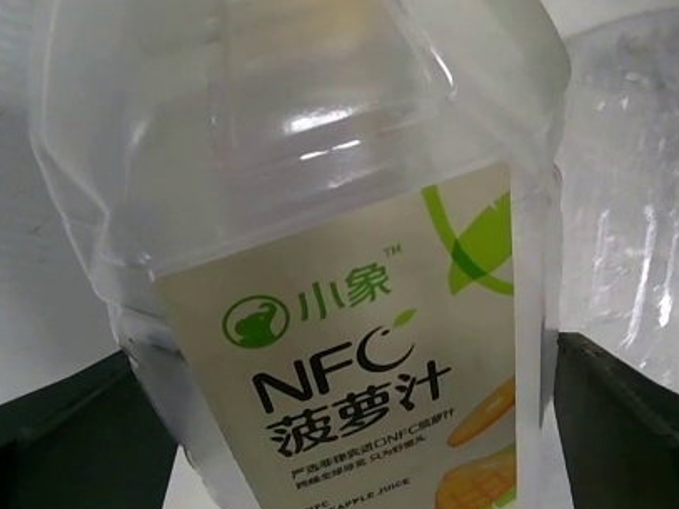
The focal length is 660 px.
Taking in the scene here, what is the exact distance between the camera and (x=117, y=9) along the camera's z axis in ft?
0.44

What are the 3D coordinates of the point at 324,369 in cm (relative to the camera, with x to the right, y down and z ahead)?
(-0.2, 1.8, 10.2)

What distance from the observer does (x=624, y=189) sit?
206 millimetres

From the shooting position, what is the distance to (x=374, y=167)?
0.304 feet

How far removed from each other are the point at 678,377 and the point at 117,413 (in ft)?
0.85

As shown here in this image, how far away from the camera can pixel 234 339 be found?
0.10 m

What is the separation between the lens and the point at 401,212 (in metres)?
0.09

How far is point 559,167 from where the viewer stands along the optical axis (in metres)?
0.19

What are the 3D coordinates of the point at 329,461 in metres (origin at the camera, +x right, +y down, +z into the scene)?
(-0.002, 0.036, 0.112)

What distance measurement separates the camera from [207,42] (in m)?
0.13

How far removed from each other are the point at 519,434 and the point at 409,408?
2.9 cm

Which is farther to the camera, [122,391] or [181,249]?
[122,391]

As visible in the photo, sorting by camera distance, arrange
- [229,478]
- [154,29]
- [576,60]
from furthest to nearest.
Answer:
1. [576,60]
2. [154,29]
3. [229,478]

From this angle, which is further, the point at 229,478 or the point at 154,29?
the point at 154,29

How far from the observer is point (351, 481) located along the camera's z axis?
0.12m

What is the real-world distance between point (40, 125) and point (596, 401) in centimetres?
12.9

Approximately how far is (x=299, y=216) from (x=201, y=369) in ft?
0.09

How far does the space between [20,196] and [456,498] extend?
0.390 ft

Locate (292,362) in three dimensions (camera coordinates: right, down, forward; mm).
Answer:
(-7, 16, 100)

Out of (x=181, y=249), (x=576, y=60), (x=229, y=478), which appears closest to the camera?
(x=181, y=249)

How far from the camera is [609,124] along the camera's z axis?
0.19 metres
